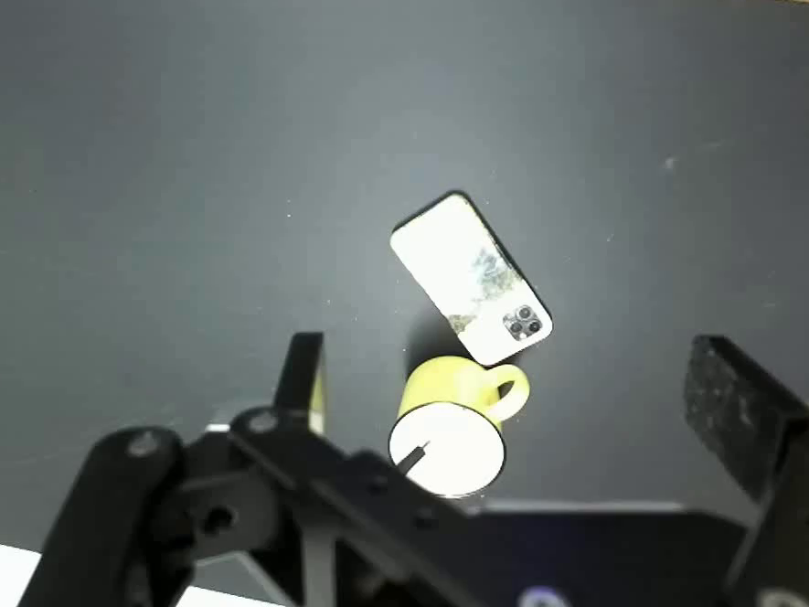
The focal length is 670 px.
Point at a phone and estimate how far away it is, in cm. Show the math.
Location: (447, 249)
Endpoints: (422, 212), (519, 350)
Apparent span = √((519 − 422)² + (350 − 212)²) = 169 px
Actual span ≈ 15.0 cm
Distance from the camera = focal length × actual span ÷ apparent span = 670 × 15.0 ÷ 169 = 59.5 cm
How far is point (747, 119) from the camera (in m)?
0.489
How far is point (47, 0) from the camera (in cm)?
52.5
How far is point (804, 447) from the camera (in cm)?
10.4
